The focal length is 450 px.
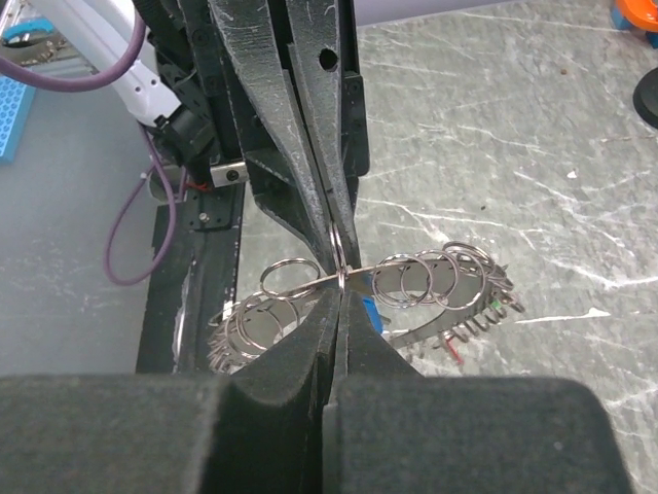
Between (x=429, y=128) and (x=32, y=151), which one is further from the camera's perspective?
(x=32, y=151)

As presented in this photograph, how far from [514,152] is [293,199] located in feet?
1.528

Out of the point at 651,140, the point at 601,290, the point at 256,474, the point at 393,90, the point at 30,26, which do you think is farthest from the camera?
the point at 30,26

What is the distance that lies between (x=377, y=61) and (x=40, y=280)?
58.8cm

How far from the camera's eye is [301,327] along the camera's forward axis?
0.354 feet

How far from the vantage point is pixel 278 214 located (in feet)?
0.664

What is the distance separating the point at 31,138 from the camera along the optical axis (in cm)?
78.4

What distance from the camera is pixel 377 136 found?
2.064ft

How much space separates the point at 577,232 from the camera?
508mm

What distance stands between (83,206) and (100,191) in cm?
3.2

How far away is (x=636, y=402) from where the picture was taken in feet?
1.391

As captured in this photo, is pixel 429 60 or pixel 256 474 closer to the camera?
pixel 256 474

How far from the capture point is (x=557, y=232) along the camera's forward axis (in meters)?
0.514

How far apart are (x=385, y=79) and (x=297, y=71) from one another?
1.776 ft

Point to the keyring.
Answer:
(434,276)

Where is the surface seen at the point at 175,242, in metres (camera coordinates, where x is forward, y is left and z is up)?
(0.625, 0.209, 0.006)

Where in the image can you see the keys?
(373, 316)

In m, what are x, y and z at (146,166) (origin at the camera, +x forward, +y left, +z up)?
(0.696, 0.277, 0.123)

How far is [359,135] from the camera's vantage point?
0.714ft

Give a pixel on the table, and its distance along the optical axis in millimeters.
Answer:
(584, 154), 546 millimeters
